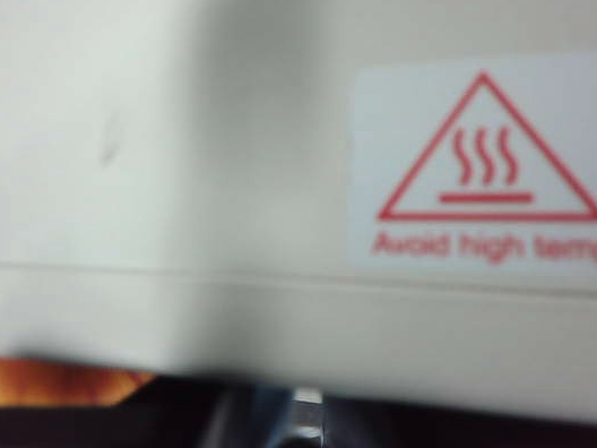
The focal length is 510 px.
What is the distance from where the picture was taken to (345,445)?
0.102 meters

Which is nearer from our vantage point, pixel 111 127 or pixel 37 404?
pixel 111 127

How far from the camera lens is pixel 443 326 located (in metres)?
0.054

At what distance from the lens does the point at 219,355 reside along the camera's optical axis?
2.44 inches

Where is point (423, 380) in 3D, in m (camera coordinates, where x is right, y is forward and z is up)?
(0.013, 0.054, -0.016)

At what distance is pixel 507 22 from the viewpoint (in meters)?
0.052

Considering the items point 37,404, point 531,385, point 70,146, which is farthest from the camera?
point 37,404

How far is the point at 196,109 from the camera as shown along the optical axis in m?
0.066

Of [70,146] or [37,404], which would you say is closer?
[70,146]

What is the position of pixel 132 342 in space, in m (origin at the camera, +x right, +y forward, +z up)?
(-0.022, 0.068, -0.016)

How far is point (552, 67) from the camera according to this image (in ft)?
0.166

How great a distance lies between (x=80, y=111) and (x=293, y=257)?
3.8 cm

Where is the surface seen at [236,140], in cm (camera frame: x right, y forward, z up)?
(-0.8, 6.4, 1.1)

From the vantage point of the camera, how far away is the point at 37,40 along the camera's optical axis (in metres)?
0.072

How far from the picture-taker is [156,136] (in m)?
0.067

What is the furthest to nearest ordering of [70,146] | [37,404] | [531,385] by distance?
[37,404] > [70,146] > [531,385]

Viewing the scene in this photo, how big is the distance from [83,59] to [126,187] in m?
0.019

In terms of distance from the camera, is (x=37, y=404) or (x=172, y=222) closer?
(x=172, y=222)

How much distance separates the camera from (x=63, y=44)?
70mm

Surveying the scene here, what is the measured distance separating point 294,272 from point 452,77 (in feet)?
0.091

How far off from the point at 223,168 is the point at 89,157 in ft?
0.068

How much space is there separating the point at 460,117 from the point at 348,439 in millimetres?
70

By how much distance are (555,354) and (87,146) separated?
63 millimetres
